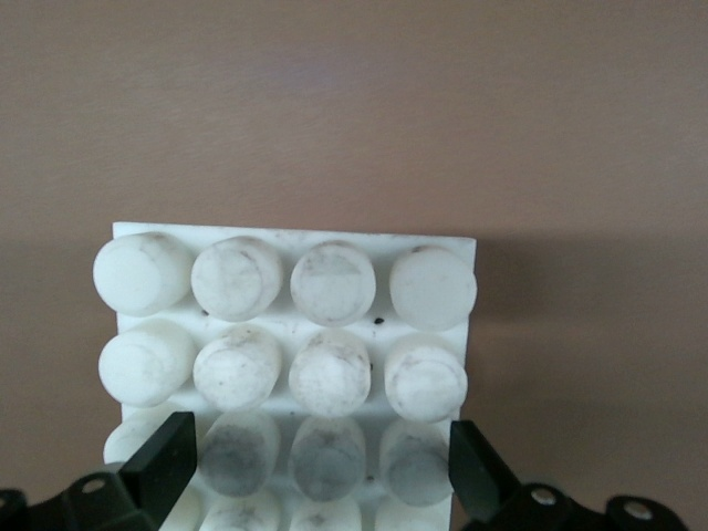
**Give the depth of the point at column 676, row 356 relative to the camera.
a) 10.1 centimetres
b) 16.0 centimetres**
b

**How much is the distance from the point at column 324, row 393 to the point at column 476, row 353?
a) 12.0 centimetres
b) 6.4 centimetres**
b

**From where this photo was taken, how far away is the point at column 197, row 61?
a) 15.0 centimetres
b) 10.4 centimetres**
a

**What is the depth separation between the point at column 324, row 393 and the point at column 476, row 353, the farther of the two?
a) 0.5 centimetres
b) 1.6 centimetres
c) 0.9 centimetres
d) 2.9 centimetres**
d

